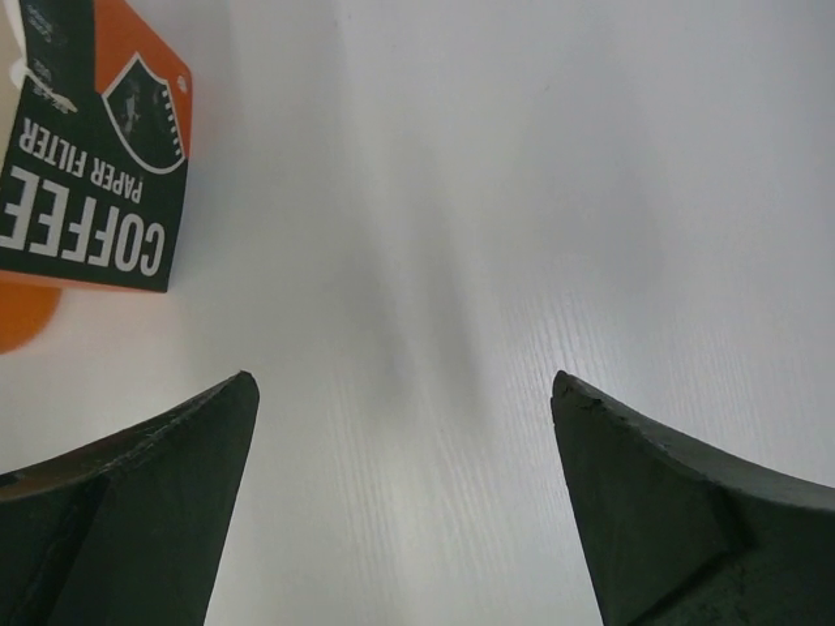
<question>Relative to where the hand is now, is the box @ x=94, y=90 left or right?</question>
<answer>Left</answer>
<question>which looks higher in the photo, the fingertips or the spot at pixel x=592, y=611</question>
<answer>The fingertips</answer>
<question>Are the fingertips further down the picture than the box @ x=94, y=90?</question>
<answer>Yes</answer>
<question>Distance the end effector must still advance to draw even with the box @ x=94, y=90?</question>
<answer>About 12.5 cm</answer>
